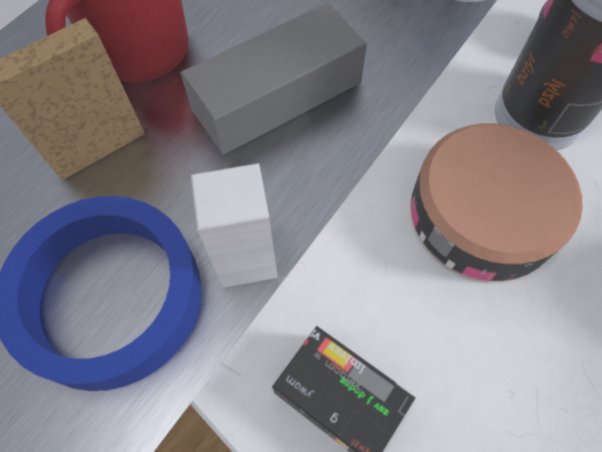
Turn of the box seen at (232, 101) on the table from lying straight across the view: 33 deg
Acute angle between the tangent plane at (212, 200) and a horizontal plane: 0 deg
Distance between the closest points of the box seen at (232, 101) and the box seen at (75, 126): 0.034 metres
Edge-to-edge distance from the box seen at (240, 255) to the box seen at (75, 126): 0.091 metres
